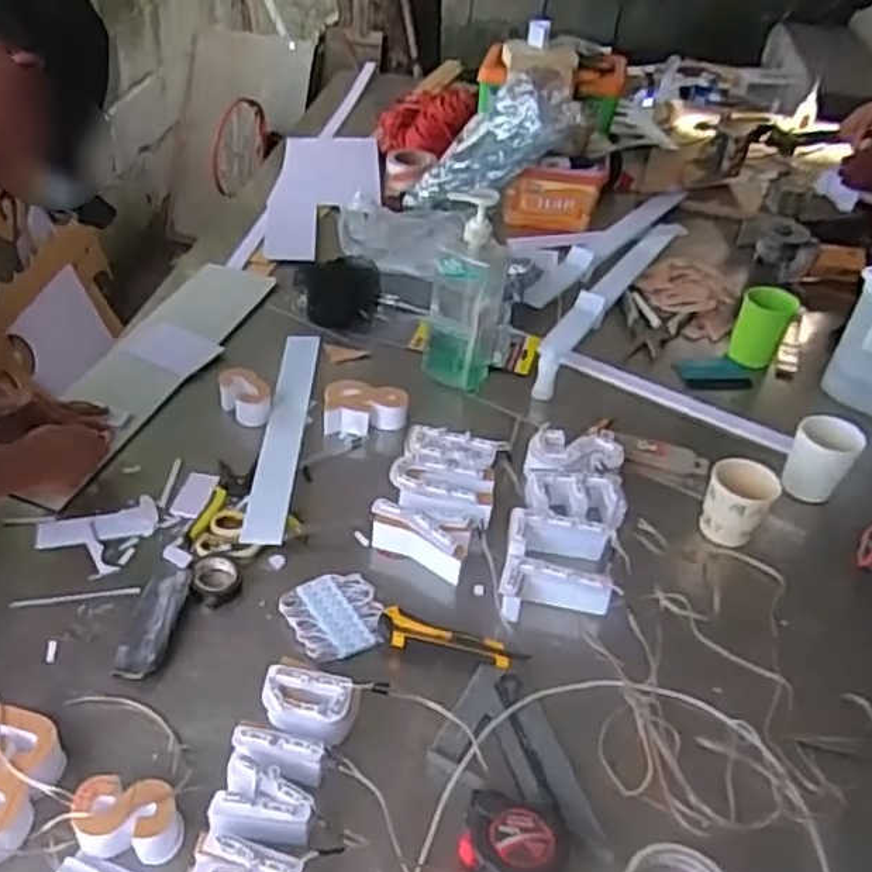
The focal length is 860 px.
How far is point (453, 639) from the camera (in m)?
0.881
